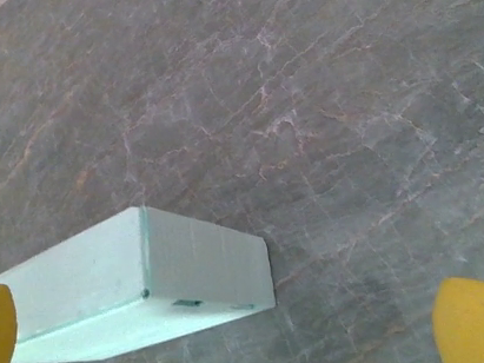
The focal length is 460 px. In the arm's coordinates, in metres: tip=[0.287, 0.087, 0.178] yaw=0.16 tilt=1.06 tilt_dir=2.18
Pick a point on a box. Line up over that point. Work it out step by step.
Box: at (139, 279)
Spot straight below the gripper: (441, 326)
Offset right in the image ≈ -0.089 m
Offset up in the image ≈ 0.018 m
Image right, in the arm's axes = (cos(yaw), sin(yaw)) = (cos(0.16), sin(0.16)) = (0.987, 0.159)
Image up, in the arm's axes = (-sin(yaw), cos(yaw)) = (-0.159, 0.987)
Move = offset right × image right + offset up × image up = -0.089 × (0.987, 0.159) + 0.018 × (-0.159, 0.987) = (-0.091, 0.004) m
New position = tip + move = (0.287, 0.087) + (-0.091, 0.004) = (0.196, 0.091) m
Distance to move = √((-0.091)² + 0.004²) = 0.091 m
Already lined up (within 0.02 m)? 0.091 ≥ 0.02, so no
